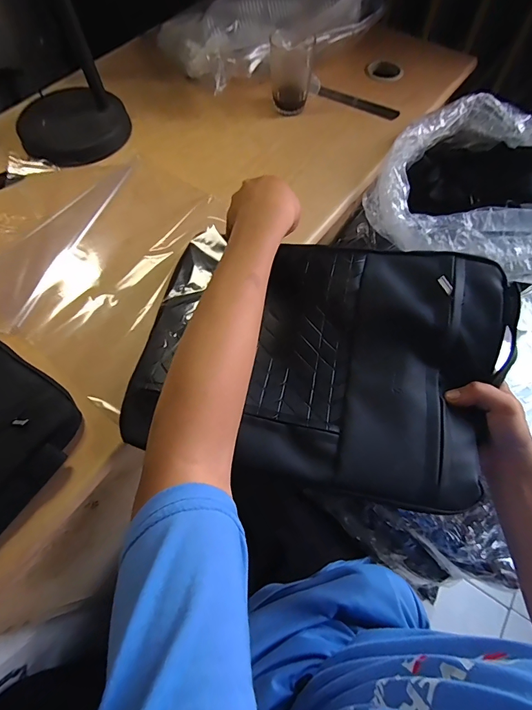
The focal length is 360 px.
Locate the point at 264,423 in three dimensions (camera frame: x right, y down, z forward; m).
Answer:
(-0.001, 0.067, 0.351)

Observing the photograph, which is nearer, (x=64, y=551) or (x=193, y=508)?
(x=193, y=508)

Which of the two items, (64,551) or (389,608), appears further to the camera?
(64,551)

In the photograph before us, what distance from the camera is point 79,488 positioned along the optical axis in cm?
34.8

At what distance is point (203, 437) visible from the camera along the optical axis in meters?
0.233

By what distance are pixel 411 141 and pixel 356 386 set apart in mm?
435

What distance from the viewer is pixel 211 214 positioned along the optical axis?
0.506m

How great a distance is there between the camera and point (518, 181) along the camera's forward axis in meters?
0.583

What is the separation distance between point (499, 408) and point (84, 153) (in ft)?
2.171

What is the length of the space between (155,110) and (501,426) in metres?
0.699

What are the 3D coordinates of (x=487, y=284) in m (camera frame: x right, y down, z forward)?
(0.224, -0.070, 0.372)

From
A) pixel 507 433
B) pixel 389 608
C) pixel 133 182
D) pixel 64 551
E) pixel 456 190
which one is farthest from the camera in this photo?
pixel 456 190

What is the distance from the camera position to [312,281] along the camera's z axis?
411 mm

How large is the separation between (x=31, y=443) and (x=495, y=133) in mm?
850

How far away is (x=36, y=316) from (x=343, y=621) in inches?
19.69

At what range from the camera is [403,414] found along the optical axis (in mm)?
354

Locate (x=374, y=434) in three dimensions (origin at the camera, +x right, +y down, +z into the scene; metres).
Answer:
(0.104, 0.076, 0.346)

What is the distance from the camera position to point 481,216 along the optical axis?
1.637ft

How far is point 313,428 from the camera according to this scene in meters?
0.353

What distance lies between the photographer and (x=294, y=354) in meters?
0.397

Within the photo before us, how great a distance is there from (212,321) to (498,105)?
686 mm

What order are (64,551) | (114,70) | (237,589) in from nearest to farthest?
1. (237,589)
2. (64,551)
3. (114,70)

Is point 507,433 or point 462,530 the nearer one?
point 507,433
